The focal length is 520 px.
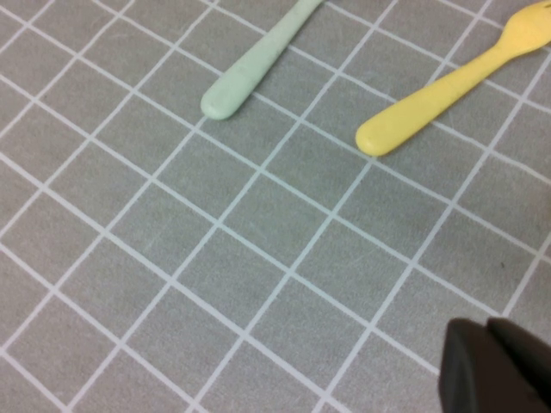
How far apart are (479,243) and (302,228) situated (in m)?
0.087

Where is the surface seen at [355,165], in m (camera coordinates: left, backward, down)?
(-0.044, -0.281, -0.029)

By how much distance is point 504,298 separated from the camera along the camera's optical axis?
249mm

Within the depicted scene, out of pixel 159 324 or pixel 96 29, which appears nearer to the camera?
pixel 159 324

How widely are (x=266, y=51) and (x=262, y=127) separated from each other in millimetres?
47

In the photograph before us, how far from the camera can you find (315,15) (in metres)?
0.320

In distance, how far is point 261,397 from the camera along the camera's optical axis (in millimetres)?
241

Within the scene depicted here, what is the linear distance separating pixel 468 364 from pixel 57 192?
25.0 cm

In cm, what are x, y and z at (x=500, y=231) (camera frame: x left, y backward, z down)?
(-11.2, -26.1, 0.7)

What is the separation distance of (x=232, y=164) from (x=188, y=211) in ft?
0.116

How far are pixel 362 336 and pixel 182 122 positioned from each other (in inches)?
6.09

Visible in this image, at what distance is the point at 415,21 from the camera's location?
12.30 inches

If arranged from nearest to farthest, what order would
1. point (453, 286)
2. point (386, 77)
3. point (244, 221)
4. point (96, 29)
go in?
point (453, 286)
point (244, 221)
point (386, 77)
point (96, 29)

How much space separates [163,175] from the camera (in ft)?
0.944

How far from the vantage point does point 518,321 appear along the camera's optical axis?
0.802 feet

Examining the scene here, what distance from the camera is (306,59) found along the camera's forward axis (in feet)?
1.012

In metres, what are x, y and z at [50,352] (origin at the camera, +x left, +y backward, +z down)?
(0.109, -0.257, 0.065)

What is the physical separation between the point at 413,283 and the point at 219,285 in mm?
96

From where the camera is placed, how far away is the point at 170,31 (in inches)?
12.75

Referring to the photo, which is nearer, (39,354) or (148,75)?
(39,354)

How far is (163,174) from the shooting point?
28.8cm

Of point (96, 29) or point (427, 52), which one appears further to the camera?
point (96, 29)

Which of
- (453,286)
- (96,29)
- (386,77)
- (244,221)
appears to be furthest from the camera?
(96,29)
